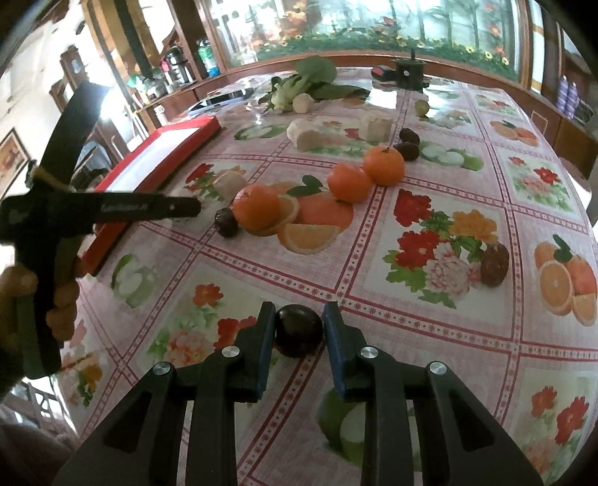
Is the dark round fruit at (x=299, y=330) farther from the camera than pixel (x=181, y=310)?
nope
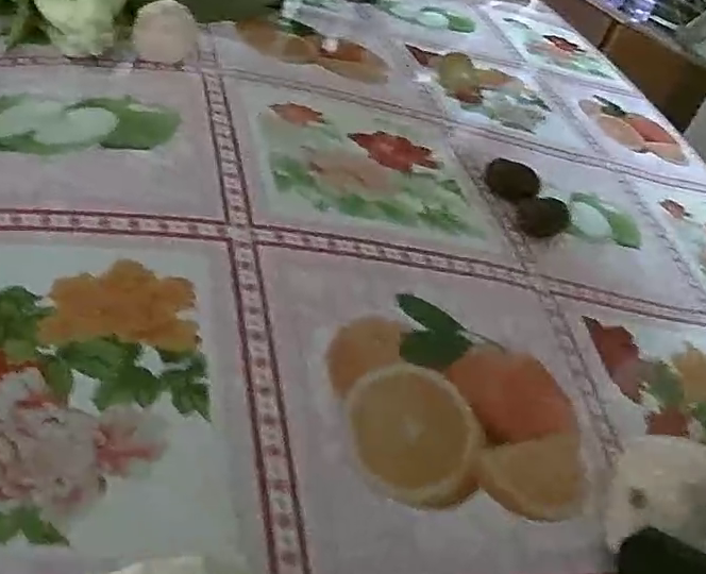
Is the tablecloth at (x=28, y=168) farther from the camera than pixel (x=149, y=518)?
yep
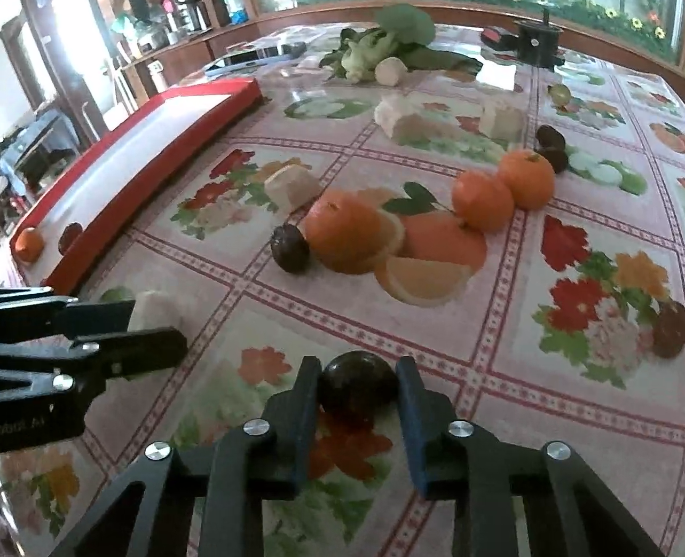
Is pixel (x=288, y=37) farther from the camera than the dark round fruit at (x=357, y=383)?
yep
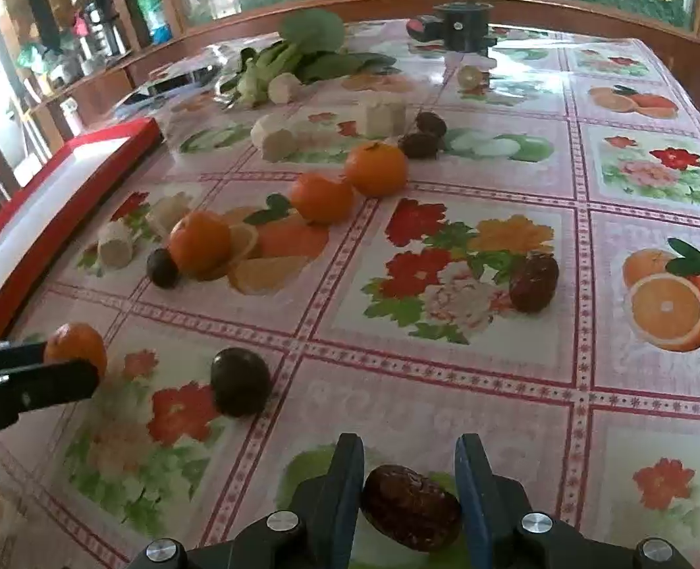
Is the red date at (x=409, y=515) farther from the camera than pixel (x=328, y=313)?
nope
